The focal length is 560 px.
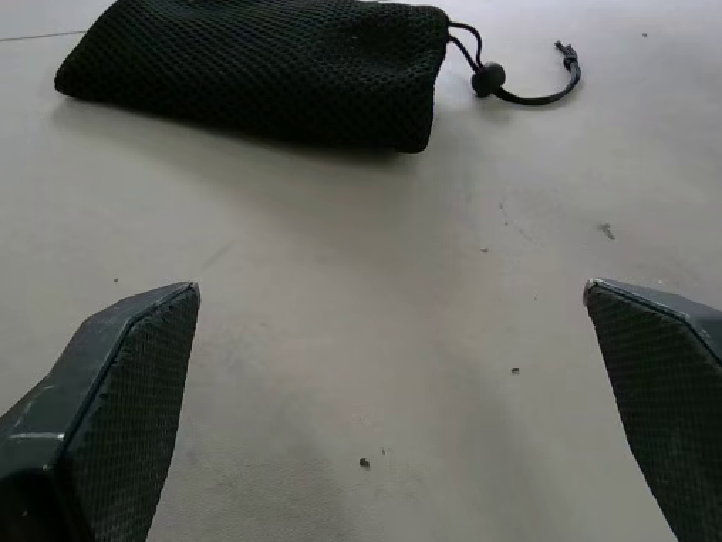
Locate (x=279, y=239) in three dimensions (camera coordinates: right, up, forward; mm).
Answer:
(-27, 10, 182)

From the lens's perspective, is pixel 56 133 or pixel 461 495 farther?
pixel 56 133

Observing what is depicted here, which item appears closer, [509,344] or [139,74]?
[509,344]

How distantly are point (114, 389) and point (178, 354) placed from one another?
0.088ft

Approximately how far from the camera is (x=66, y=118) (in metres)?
0.218

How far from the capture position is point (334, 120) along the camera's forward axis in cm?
20.8

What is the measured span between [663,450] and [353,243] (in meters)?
0.119

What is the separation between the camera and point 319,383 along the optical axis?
14.6cm

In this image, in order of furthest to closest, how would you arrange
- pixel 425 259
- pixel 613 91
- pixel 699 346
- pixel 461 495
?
pixel 613 91
pixel 425 259
pixel 461 495
pixel 699 346

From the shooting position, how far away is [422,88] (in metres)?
0.206

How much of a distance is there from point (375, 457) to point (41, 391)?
0.088m

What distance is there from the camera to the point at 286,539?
4.74 inches

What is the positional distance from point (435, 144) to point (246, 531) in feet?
0.535

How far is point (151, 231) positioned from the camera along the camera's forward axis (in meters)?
0.179

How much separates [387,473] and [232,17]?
0.196 metres

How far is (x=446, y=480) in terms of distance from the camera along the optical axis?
0.431ft

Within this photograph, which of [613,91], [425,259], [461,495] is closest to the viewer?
[461,495]

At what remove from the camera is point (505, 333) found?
16.2cm

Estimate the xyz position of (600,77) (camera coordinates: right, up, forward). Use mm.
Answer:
(121, 98, 284)

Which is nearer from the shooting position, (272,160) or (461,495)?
(461,495)

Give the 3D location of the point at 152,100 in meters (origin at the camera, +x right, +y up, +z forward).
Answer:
(-0.084, 0.069, 0.221)

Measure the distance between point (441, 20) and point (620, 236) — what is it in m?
0.113

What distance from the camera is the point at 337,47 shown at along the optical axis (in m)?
0.222
